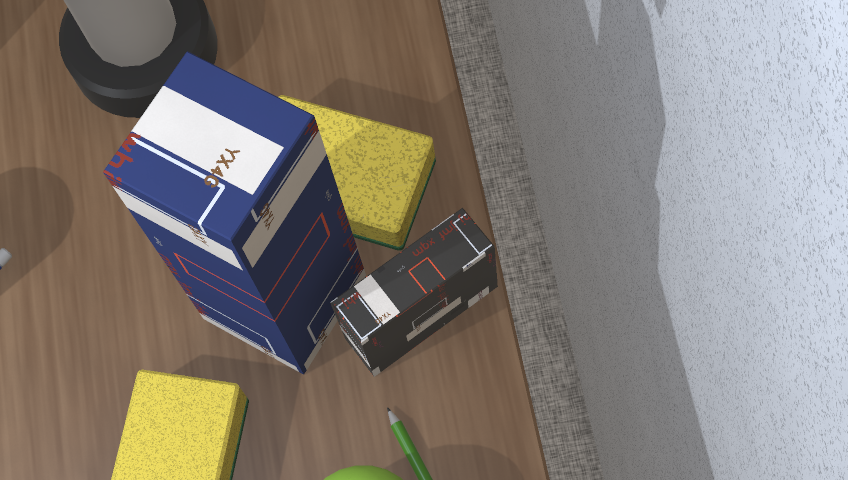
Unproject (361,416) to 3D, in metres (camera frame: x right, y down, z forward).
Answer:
(-0.036, 0.102, 0.848)

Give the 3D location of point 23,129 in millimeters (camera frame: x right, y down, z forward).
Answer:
(-255, -70, 933)

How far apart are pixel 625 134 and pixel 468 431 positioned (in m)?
0.248

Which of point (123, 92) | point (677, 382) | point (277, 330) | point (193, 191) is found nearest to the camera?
point (193, 191)

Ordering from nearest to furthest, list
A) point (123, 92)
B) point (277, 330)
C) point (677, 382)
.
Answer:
1. point (277, 330)
2. point (123, 92)
3. point (677, 382)

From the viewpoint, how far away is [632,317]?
1.127m

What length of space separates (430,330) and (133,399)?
0.174 metres

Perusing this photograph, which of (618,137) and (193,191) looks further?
(618,137)

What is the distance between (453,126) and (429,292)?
15.0 cm

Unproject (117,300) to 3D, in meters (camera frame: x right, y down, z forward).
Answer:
(-0.185, 0.037, 0.886)

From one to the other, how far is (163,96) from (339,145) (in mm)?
204

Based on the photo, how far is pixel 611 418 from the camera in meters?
1.436

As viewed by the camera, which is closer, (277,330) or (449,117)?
(277,330)

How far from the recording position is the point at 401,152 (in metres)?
0.871

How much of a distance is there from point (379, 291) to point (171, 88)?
0.179m

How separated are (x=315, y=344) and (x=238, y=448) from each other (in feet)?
0.244

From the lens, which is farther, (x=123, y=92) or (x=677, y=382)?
(x=677, y=382)

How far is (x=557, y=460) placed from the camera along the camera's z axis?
166.3 cm

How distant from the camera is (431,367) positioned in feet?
2.808

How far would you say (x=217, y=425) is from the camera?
2.687 ft

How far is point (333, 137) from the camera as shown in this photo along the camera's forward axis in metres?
0.878

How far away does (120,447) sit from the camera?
0.819m

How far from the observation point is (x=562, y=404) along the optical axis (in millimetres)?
1686
